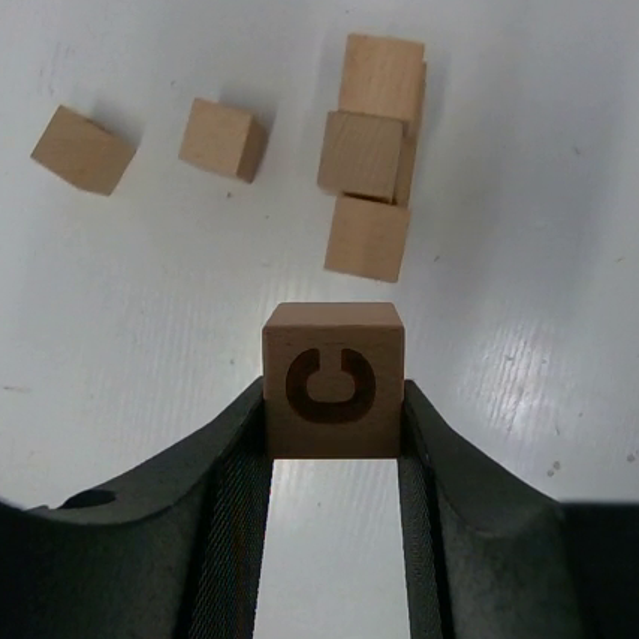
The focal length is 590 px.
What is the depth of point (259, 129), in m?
0.29
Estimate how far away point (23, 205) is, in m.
0.31
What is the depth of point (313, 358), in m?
0.13
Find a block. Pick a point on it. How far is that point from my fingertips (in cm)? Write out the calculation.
Where the fingertips would meet: at (336, 389), depth ≈ 14.9 cm
Block: at (334, 356), depth ≈ 12.6 cm
Forward = object depth - fingertip depth = 12.6 - 14.9 = -2.3 cm
Right of the fingertips ≈ 0.0 cm
Down from the fingertips ≈ -1.0 cm
Straight-line distance = sqrt(forward^2 + right^2 + down^2) = sqrt((-2.3)^2 + 0.0^2 + (-1.0)^2) = 2.5 cm
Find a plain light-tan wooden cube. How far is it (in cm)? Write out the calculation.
Location: (223, 139)
Edges: (185, 128), (262, 152)
Size in the image = sqrt((262 - 185)^2 + (152 - 128)^2) = 81 px
Physical size ≈ 3.9 cm
Distance = focal length * physical size / size in the image = 590 * 3.9 / 81 = 28.4 cm
